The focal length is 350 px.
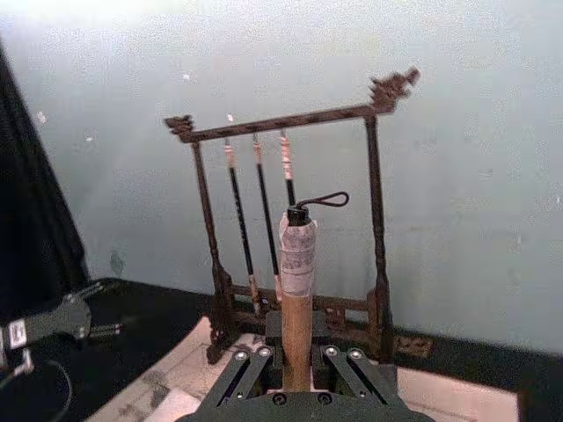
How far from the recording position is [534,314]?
446mm

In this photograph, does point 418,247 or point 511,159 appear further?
point 418,247

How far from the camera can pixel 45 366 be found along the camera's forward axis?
0.60 metres

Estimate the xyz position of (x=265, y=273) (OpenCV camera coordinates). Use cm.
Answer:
(-2.7, 12.0, 66.5)

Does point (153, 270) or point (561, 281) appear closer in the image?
point (561, 281)

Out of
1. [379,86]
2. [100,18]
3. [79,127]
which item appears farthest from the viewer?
[79,127]

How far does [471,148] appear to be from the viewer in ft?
1.39

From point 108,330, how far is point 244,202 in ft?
0.98

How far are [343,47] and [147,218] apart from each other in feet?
1.87

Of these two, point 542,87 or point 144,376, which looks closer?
point 542,87

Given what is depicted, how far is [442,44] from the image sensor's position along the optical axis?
406mm

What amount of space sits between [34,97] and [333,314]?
932 millimetres

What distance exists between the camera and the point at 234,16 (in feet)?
1.74

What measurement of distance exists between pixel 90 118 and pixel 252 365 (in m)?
0.84

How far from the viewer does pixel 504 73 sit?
1.263 feet

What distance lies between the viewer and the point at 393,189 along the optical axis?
490mm

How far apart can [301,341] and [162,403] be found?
41.5 cm

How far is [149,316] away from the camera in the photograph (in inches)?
27.86

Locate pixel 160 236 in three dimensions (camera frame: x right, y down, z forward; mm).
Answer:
(-274, 57, 796)

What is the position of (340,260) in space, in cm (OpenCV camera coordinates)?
(10.1, 8.1, 57.0)

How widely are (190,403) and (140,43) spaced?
2.030 feet

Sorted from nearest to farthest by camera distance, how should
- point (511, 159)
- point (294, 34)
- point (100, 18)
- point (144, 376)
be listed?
point (511, 159)
point (294, 34)
point (144, 376)
point (100, 18)

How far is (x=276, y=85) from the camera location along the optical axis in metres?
0.53
